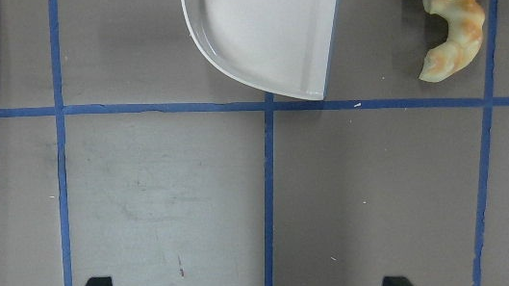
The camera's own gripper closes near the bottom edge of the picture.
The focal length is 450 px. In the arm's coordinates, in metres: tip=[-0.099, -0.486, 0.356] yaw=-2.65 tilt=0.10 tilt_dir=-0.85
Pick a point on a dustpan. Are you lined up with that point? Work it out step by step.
Dustpan: pixel (269, 10)
Spot straight below the gripper: (240, 171)
Offset right in the image: about 0.033 m
Offset up in the image: about 0.175 m
Image right, in the arm's axes = (cos(yaw), sin(yaw)) = (cos(-2.65), sin(-2.65)) = (-0.882, -0.472)
Image up, in the arm's axes = (-sin(yaw), cos(yaw)) = (0.472, -0.882)
Move = offset right * image right + offset up * image up = 0.033 * (-0.882, -0.472) + 0.175 * (0.472, -0.882) = (0.053, -0.170) m
New position = tip + move = (-0.099, -0.486) + (0.053, -0.170) = (-0.046, -0.656) m
Length of the move = sqrt(0.053^2 + (-0.170)^2) = 0.178 m
Lined up (within 0.02 m)? 0.178 >= 0.02, so no
